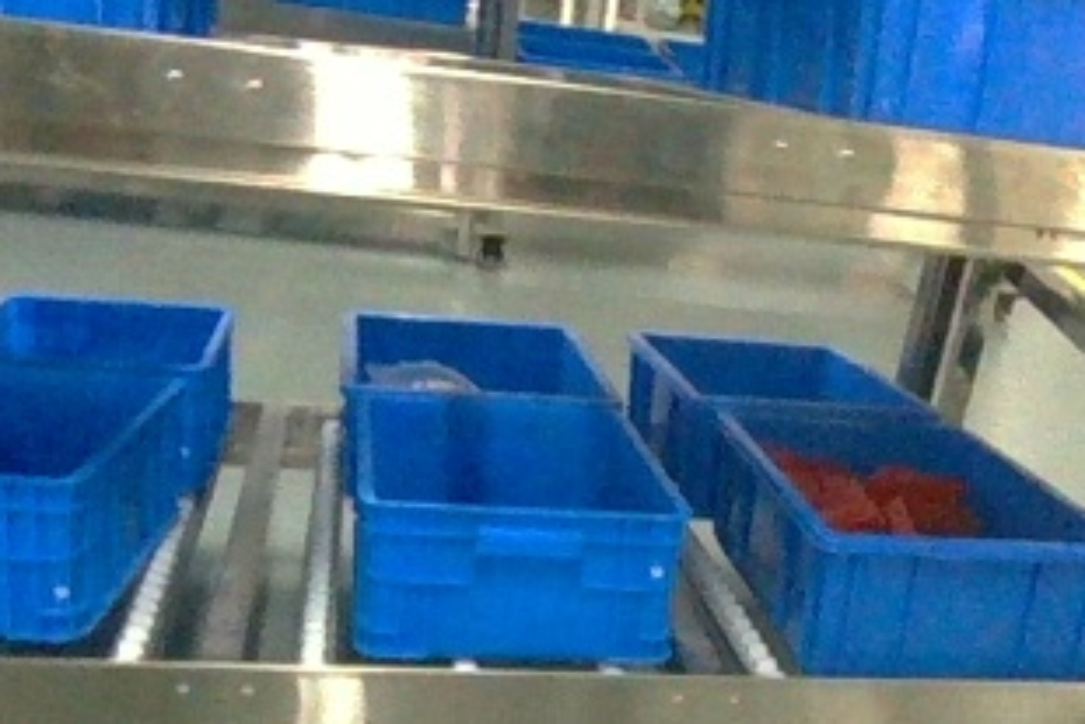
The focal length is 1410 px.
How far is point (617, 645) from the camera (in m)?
1.447
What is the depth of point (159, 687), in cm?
129.3
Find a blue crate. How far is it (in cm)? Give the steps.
Location: (502, 564)
Edges: (360, 526), (685, 532)
Size in pixels = √((685 − 360)² + (532 − 526)²) = 325 px
Actual size ≈ 31.7 cm
Distance from the camera = focal length × actual size / size in pixels = 1410 × 31.7 / 325 = 137.5 cm
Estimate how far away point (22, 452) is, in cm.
167.4
